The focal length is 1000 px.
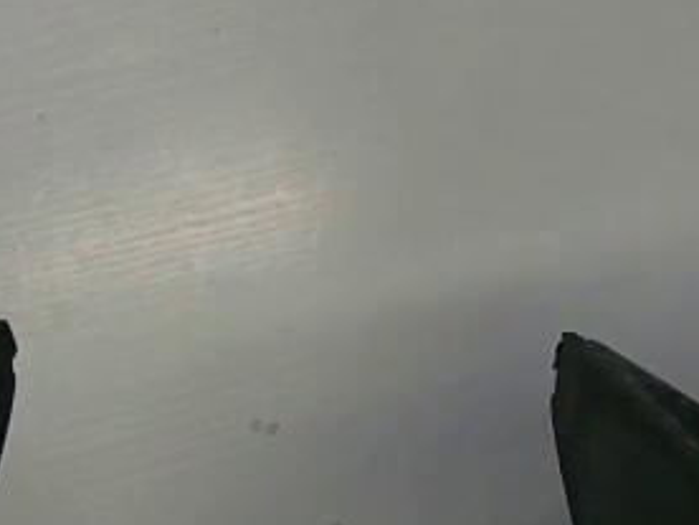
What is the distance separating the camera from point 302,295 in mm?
326

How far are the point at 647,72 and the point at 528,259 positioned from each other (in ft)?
0.240

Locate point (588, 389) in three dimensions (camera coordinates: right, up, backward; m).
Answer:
(0.030, -0.016, -0.128)

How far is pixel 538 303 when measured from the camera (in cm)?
32.7

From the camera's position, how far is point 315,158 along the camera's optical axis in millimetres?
327

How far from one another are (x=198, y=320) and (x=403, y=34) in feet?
0.380

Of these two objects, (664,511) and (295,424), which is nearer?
(664,511)

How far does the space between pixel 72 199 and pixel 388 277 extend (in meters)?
0.108

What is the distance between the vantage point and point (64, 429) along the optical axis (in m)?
0.325

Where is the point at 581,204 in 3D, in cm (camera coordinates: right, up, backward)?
(7.5, 1.9, -32.7)

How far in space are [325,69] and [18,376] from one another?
143 millimetres

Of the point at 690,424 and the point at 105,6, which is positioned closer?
the point at 690,424

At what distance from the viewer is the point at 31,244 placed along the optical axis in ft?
1.069

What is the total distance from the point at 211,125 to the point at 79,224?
0.054 metres

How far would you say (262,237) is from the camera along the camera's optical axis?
0.327 metres

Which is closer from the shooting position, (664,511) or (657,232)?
(664,511)

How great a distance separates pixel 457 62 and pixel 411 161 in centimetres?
3.6

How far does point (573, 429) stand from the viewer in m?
0.137

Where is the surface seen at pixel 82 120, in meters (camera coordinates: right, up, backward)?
(-0.089, 0.047, -0.327)

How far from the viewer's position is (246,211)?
327 millimetres

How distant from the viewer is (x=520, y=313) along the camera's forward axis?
12.87 inches
